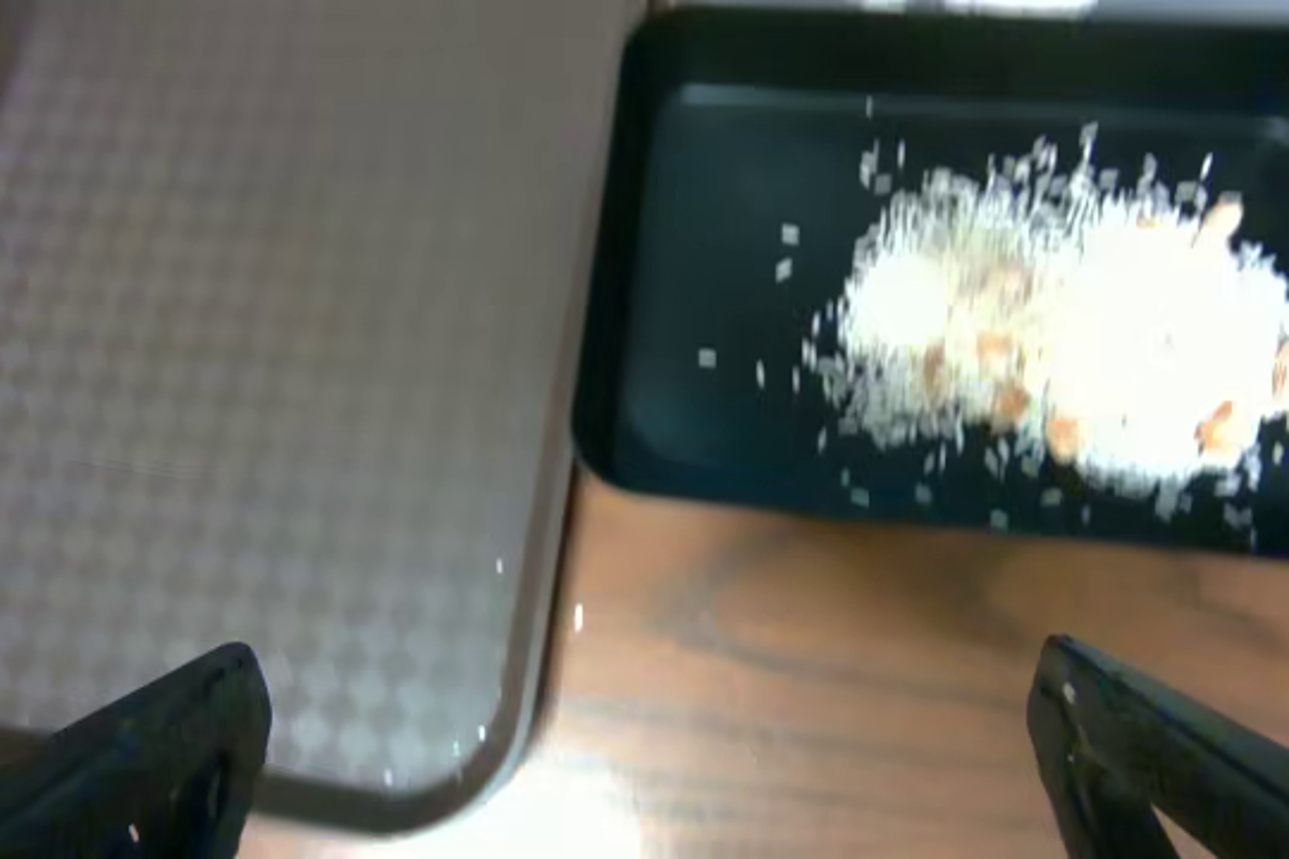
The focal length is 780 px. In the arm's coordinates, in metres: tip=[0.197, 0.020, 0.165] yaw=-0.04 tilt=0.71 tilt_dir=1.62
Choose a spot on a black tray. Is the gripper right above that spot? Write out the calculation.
Black tray: pixel (743, 130)
Where the gripper would land: (675, 668)
Gap right in the image ≈ 0.030 m
Gap up in the image ≈ 0.206 m
Image right, in the arm's axes = (cos(yaw), sin(yaw)) = (cos(-0.04), sin(-0.04)) = (0.999, -0.040)
Image up, in the arm's axes = (-sin(yaw), cos(yaw)) = (0.040, 0.999)
Move = gap right × image right + gap up × image up = 0.030 × (0.999, -0.040) + 0.206 × (0.040, 0.999) = (0.038, 0.205) m
Goal = tip + move = (0.197, 0.020) + (0.038, 0.205) = (0.235, 0.225) m
Distance to move = √(0.038² + 0.205²) = 0.208 m
Lined up (within 0.02 m)? 0.208 ≥ 0.02, so no
